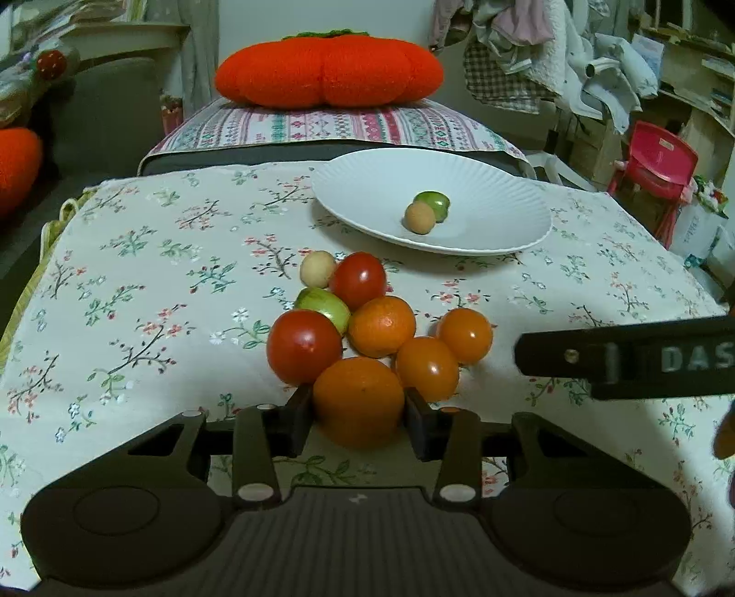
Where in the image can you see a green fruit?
[323, 308]

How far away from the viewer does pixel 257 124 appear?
38.7 cm

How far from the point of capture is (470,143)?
16.65 inches

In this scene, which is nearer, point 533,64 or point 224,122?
point 224,122

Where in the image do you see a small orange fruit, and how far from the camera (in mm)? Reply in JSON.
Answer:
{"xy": [426, 367], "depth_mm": 162}

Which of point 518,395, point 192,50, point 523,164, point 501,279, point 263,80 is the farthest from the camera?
point 192,50

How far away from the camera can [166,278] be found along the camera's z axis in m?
0.232

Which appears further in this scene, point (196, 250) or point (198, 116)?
point (198, 116)

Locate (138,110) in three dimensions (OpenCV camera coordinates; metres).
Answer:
(-0.350, -0.323, 0.389)

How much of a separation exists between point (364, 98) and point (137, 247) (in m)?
0.337

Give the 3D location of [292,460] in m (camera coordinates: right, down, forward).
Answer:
(-0.030, 0.067, 0.146)

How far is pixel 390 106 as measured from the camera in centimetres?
44.4

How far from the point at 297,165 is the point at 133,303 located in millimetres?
247

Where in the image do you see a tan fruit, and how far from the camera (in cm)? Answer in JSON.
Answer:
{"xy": [419, 218], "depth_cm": 27.3}

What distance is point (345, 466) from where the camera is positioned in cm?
14.6

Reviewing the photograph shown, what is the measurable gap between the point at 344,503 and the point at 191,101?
6.322 feet

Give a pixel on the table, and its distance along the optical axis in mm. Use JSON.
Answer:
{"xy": [138, 257], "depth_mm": 246}

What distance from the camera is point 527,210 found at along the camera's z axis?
0.276 meters

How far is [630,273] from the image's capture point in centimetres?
28.8

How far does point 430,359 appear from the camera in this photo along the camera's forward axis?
0.539 ft

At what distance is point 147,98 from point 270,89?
245 mm

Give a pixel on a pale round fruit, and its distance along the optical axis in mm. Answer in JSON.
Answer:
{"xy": [317, 268], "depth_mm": 224}

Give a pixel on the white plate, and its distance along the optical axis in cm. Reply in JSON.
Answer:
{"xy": [505, 216], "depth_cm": 28.7}
